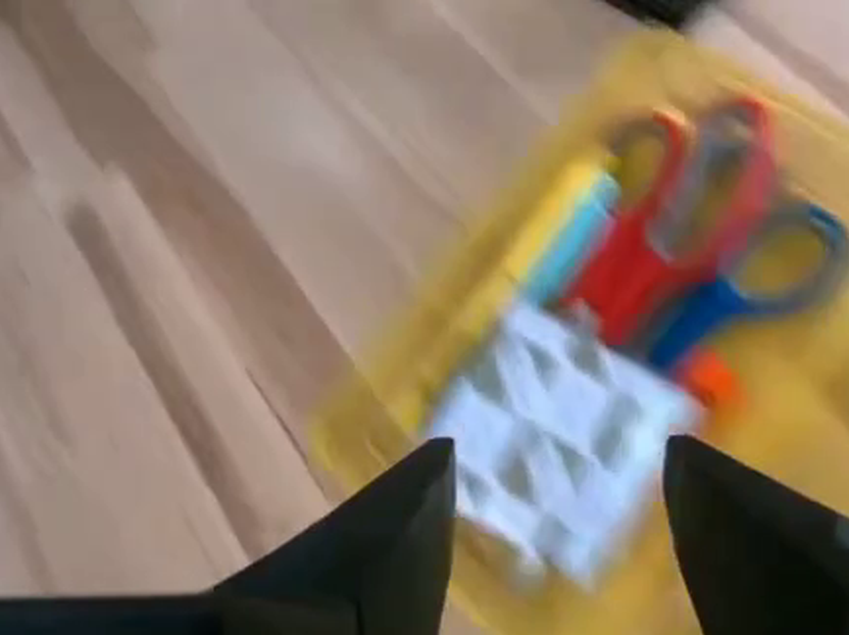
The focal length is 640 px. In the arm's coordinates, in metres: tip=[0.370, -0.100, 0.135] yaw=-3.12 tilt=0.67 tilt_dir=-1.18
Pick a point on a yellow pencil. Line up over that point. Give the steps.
Yellow pencil: pixel (553, 216)
Going straight down, the gripper lands at: (635, 489)
Offset right in the picture ≈ -0.028 m
Offset up in the picture ≈ 0.109 m
Picture right, in the arm's axes = (cos(yaw), sin(yaw)) = (cos(-3.12), sin(-3.12)) = (-1.000, -0.022)
Picture up, in the arm's axes = (-sin(yaw), cos(yaw)) = (0.022, -1.000)
Move = offset right * picture right + offset up * picture up = -0.028 * (-1.000, -0.022) + 0.109 * (0.022, -1.000) = (0.030, -0.108) m
New position = tip + move = (0.370, -0.100) + (0.030, -0.108) = (0.400, -0.208) m
Length of the move = sqrt(0.030^2 + (-0.108)^2) = 0.112 m
Lined up before the move (within 0.02 m)? 0.112 >= 0.02, so no
